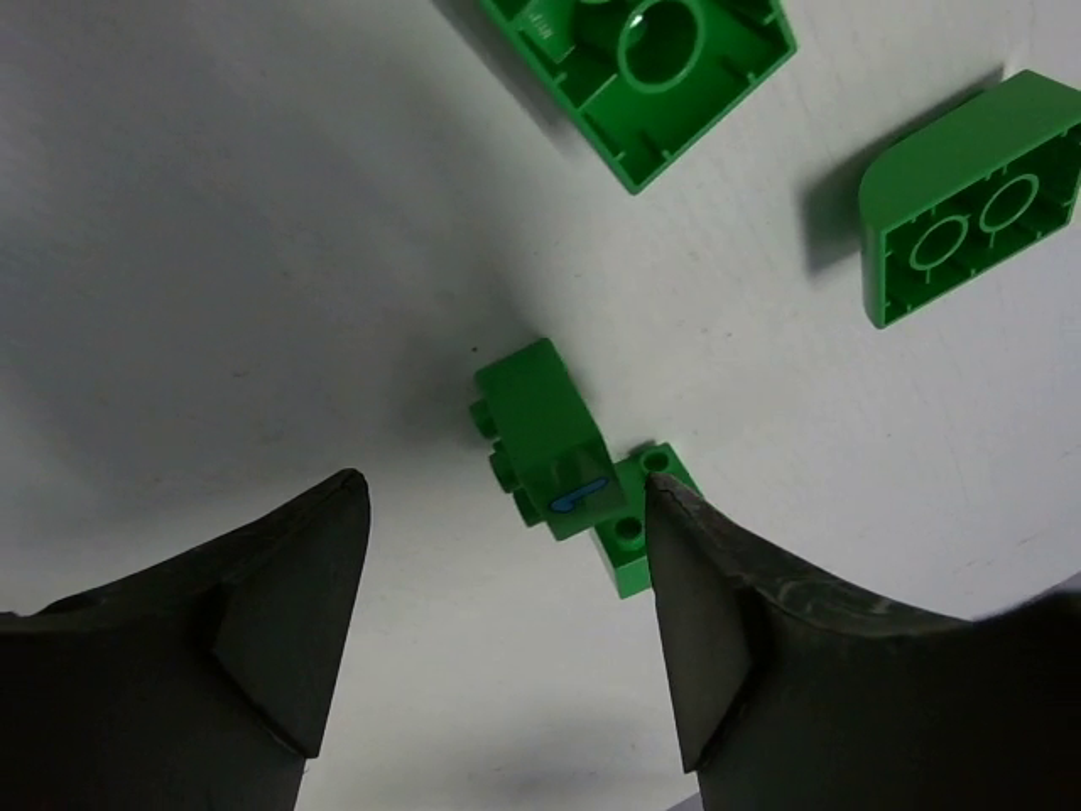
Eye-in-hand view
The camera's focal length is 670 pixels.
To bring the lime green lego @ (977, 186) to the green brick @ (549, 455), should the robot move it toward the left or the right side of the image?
left

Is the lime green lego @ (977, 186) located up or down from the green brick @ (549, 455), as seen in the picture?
up

